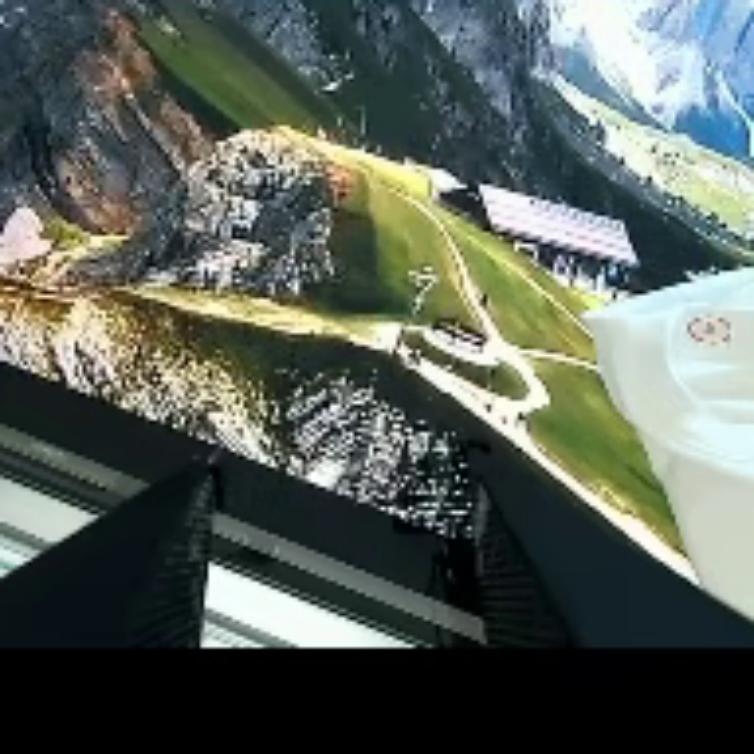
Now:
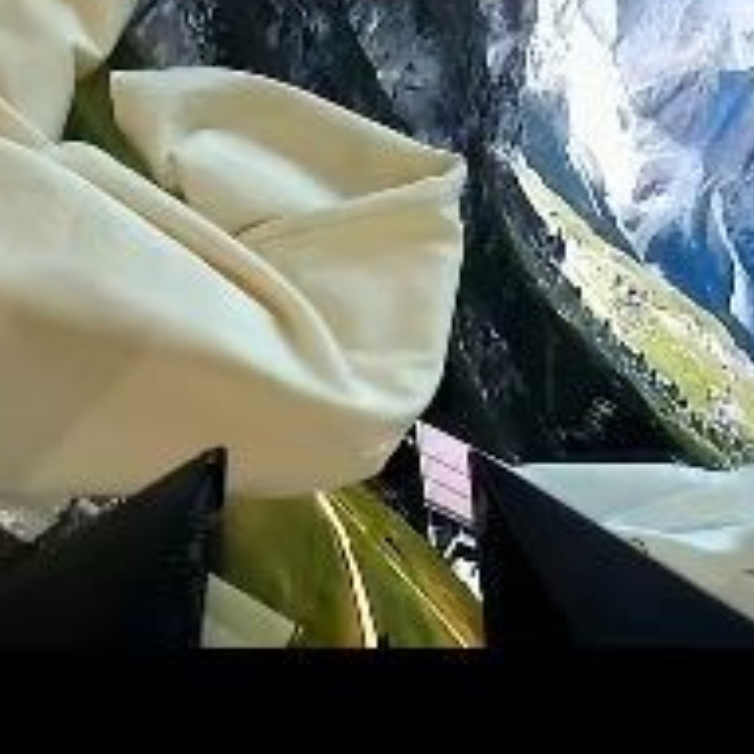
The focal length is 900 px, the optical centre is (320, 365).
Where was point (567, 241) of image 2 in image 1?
[607, 128]
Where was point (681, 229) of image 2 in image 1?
[697, 104]
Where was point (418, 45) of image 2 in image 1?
[465, 13]
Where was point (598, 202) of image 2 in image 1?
[628, 98]
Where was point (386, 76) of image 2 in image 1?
[446, 38]
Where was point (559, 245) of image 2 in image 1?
[600, 131]
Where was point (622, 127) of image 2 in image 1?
[635, 42]
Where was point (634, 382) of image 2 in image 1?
[679, 217]
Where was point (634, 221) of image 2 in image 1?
[659, 106]
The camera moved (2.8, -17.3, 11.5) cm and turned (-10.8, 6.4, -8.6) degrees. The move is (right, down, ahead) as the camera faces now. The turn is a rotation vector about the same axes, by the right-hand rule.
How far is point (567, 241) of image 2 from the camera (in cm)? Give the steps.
Match in image 1: (607, 128)
Lens distortion: small
With the camera's turn undone = (607, 128) rotated by (10.8, -6.4, 8.6) degrees = (560, -12)
Parallax in y = -12 − 241 = -253 px
Pixels from centre = -12 − 365 = -377 px
Depth = (focal length × move down − pixels from centre × move ahead) / parallax = (900 × (-17.3) − (-377) × 11.5) / (-253) = (-15570 − (-4335.5)) / (-253) = -11234.5 / (-253) = 44.4 cm
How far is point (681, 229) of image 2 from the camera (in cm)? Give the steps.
Match in image 1: (697, 104)
Lens distortion: small
With the camera's turn undone = (697, 104) rotated by (10.8, -6.4, 8.6) degrees = (653, -21)
Parallax in y = -21 − 229 = -250 px
Pixels from centre = -21 − 365 = -386 px
Depth = (focal length × move down − pixels from centre × move ahead) / parallax = (900 × (-17.3) − (-386) × 11.5) / (-250) = (-15570 − (-4439)) / (-250) = -11131 / (-250) = 44.5 cm
